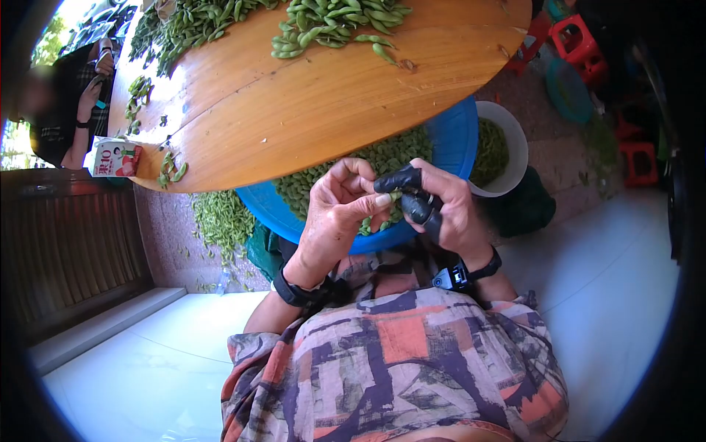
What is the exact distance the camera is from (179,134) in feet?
0.891

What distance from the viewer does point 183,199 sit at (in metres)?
1.132

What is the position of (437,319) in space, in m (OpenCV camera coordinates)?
(0.109, 0.125, 0.217)

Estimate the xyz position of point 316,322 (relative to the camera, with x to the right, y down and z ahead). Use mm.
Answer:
(-31, 141, 252)

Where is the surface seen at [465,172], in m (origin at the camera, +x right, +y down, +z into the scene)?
(0.177, -0.051, 0.285)

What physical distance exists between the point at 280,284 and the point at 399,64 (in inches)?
12.17

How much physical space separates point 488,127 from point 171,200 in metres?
1.709

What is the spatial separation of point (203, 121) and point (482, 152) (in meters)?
0.847

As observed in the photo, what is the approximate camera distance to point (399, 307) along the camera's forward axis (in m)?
0.246

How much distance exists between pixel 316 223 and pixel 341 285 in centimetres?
11.8

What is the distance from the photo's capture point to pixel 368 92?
23.3 centimetres

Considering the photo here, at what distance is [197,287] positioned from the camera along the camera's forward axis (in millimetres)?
1165

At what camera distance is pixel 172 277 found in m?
1.177

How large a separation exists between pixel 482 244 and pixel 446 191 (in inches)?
3.27

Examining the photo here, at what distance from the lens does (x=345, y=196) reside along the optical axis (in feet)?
0.870

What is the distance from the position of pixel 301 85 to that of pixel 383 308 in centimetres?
28.7

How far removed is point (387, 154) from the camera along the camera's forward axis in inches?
15.11

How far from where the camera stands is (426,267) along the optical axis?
1.053 ft
